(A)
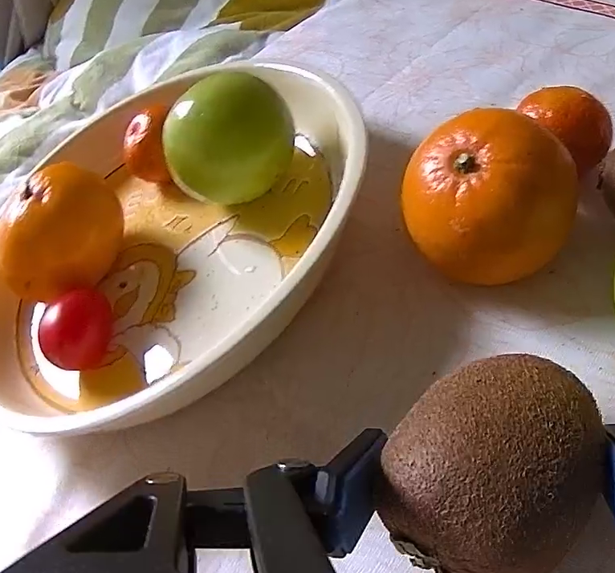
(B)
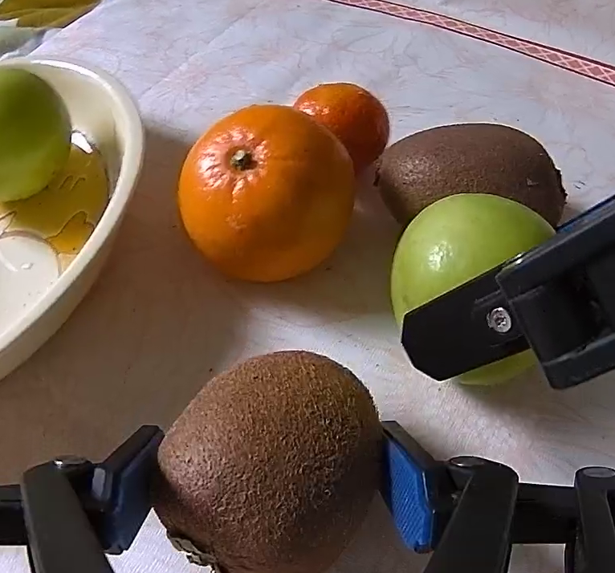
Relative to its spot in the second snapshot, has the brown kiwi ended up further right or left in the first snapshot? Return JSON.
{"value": "right"}

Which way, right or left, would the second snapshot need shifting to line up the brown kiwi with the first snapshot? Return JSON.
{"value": "right"}

